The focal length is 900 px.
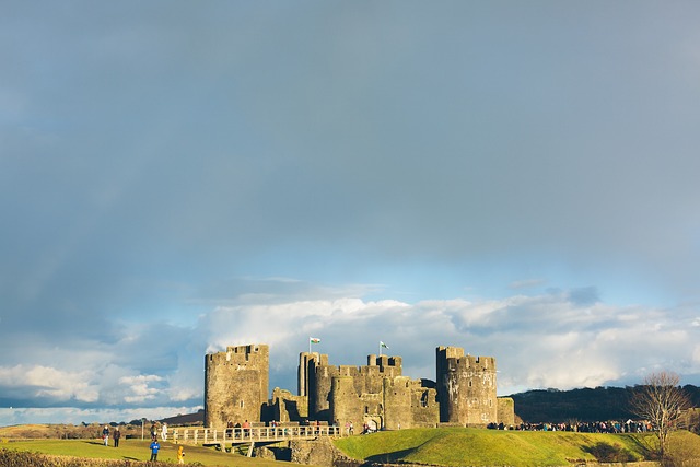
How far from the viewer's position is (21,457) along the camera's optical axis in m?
55.7

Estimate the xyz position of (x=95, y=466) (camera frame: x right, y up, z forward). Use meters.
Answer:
(-15.46, -14.17, 54.91)

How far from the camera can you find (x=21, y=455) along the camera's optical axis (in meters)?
55.9

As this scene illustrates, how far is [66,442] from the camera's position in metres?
66.6

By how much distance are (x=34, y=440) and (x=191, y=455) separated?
603 inches

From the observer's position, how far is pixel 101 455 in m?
58.5

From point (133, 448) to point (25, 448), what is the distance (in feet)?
26.7

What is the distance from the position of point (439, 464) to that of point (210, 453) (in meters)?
21.3

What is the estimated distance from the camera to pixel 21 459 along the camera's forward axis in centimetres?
5547

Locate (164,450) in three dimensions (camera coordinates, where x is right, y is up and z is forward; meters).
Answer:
(-13.74, -16.06, 66.94)

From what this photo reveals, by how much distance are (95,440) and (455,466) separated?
3058 cm

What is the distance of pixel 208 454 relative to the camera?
227 ft

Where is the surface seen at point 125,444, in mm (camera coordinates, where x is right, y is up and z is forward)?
(-17255, -16205, 69312)

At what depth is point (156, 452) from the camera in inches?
2283

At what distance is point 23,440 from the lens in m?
76.4

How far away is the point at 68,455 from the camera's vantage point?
188 feet
